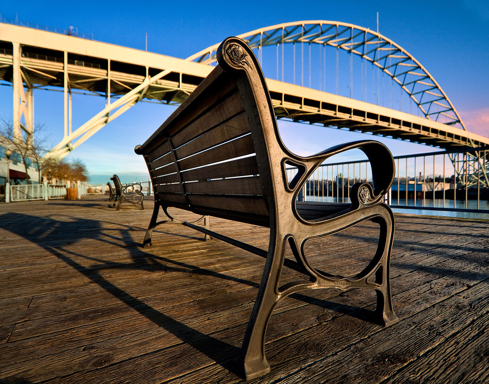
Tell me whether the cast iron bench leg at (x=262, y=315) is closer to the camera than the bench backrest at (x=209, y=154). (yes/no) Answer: Yes.
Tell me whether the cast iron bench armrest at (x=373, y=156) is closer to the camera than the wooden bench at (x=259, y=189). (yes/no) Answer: No.
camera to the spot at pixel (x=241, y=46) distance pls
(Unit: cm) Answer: 73.6
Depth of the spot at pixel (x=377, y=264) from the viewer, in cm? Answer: 98.3
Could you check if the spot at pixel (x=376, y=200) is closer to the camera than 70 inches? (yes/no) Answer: Yes.
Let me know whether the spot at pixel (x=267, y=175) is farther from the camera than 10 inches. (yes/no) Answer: Yes.
